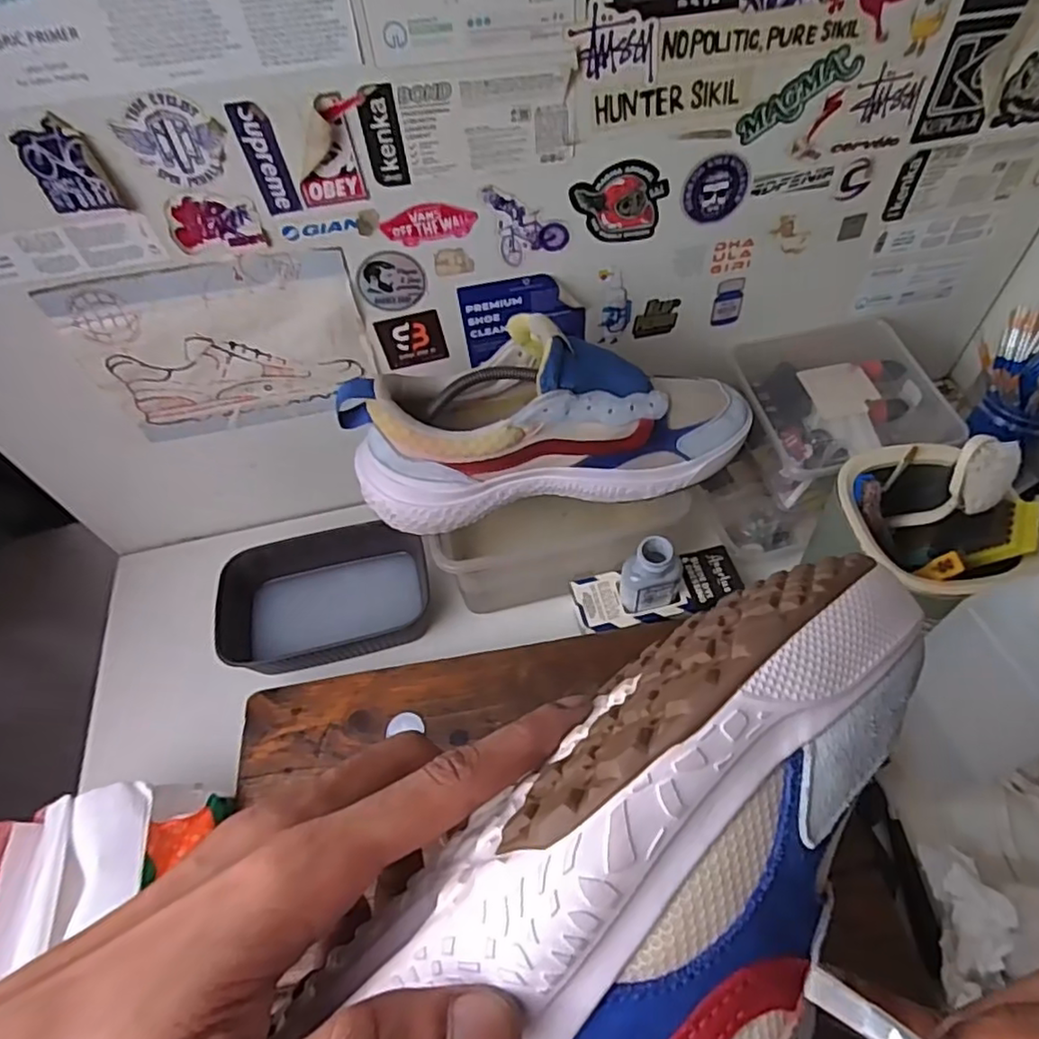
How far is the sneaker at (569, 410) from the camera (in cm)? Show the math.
Edge pixels: (354, 468), (747, 402)
Physical size across the line of sight ≈ 28.9 cm
Size in pixels = √((747 - 354)² + (468 - 402)²) = 399 px
Focal length ≈ 640 px
Depth = focal length · physical size / size in pixels = 640 · 28.9 / 399 = 46.4 cm
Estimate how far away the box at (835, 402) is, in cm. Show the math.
Edge pixels: (753, 453), (936, 385)
Physical size across the line of sight ≈ 18.1 cm
Size in pixels = √((936 - 753)² + (453 - 385)²) = 195 px
Depth = focal length · physical size / size in pixels = 640 · 18.1 / 195 = 59.4 cm
